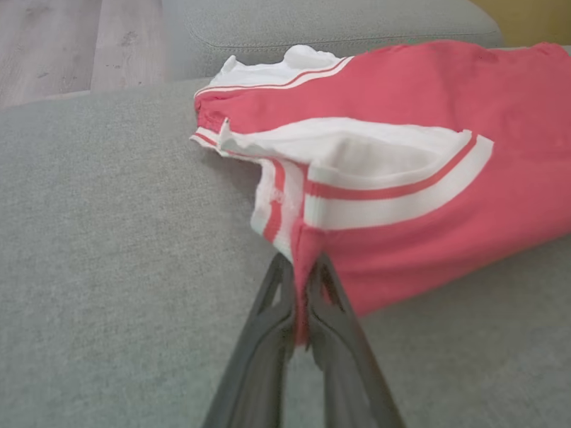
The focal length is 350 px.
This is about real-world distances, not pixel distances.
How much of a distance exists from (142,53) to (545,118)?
1.297 m

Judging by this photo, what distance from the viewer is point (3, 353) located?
0.140 meters

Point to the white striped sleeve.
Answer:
(356, 158)

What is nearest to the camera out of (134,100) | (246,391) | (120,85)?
(246,391)

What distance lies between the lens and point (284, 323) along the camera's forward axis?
76 mm

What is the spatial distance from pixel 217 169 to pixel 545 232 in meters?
0.177

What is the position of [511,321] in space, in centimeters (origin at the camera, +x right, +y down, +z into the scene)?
(10.6, 5.0, 15.2)

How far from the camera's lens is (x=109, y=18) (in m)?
1.446

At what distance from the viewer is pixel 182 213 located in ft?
0.631

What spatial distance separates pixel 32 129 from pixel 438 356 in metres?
0.306

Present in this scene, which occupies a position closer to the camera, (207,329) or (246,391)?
(246,391)

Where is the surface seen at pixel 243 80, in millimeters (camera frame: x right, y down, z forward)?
(-36, -115, 303)

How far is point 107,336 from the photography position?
14.5cm

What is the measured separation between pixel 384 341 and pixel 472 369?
39 mm

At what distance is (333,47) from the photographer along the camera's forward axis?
0.497m

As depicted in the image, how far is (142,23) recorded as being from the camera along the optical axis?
141.1 cm

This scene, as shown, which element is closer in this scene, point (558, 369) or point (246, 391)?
point (246, 391)

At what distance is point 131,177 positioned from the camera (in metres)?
0.213
